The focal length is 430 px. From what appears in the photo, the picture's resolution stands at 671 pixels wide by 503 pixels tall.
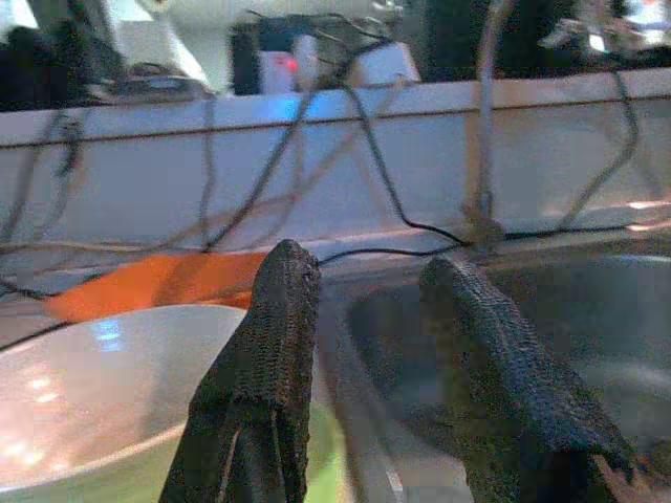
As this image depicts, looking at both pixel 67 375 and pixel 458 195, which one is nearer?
pixel 67 375

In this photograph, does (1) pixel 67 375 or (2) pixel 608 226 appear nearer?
(1) pixel 67 375

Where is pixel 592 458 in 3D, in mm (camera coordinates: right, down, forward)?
(32, 26, 54)

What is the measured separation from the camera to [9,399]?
227mm

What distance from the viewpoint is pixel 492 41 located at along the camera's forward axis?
510 mm

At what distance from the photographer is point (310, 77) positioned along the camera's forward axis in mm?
549

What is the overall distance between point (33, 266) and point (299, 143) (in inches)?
15.04

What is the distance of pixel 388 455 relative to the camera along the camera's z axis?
24.9 cm

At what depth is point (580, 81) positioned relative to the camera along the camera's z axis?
0.582 meters

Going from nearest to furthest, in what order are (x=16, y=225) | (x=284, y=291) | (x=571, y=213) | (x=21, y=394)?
(x=284, y=291)
(x=21, y=394)
(x=16, y=225)
(x=571, y=213)

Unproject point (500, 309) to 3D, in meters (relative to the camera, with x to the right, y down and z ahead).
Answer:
(0.028, 0.009, 0.075)

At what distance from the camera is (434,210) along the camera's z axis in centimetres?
62.0

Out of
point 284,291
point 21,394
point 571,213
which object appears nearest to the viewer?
point 284,291

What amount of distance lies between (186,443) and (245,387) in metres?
0.011

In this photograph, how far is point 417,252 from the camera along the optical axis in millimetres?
615

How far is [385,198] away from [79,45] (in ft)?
1.473

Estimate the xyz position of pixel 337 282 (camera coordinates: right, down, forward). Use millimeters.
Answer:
(-5, 33, 536)

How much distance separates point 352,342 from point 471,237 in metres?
0.308

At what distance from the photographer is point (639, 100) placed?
24.48 inches

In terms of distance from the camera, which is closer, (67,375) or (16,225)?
(67,375)

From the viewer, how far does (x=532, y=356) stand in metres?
0.066

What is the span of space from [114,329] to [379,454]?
188 millimetres

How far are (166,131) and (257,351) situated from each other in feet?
1.748
